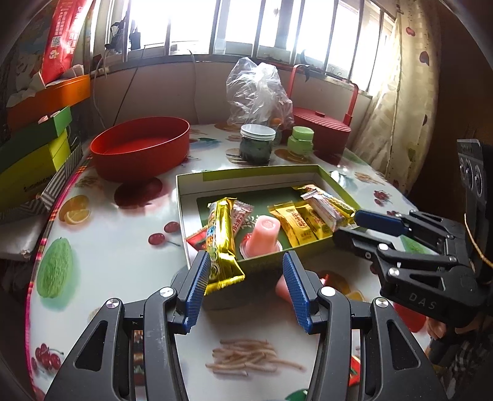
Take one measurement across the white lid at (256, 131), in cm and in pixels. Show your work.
True span: about 6.9 cm
Edges: (240, 128), (275, 135)
Apparent span = sqrt((275 - 240)^2 + (135 - 128)^2) = 36 px
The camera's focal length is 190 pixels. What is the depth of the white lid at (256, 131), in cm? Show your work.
Distance = focal length * true span / apparent span = 190 * 6.9 / 36 = 36.4 cm
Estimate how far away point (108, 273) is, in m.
0.160
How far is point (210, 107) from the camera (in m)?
0.546
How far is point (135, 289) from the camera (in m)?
0.157
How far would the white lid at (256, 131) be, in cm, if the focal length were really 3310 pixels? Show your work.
Distance = focal length * true span / apparent span = 3310 * 6.9 / 36 = 634.4 cm
